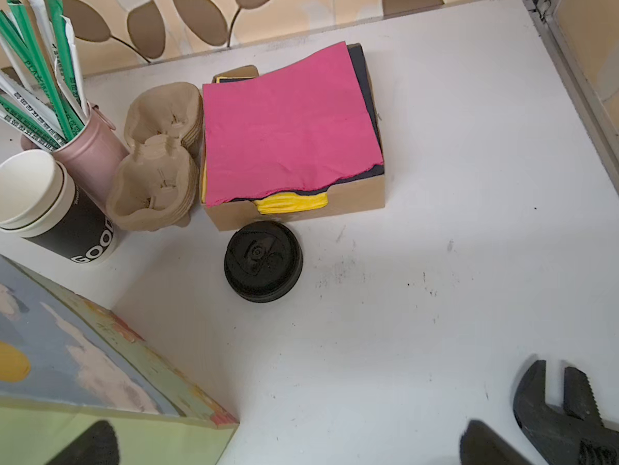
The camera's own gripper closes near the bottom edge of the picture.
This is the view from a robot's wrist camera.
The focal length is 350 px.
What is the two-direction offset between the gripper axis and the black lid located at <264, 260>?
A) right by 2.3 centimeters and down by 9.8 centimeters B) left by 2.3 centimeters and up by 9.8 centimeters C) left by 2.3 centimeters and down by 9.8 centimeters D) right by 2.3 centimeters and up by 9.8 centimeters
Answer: C)
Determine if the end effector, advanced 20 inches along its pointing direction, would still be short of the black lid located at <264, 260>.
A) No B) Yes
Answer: A)
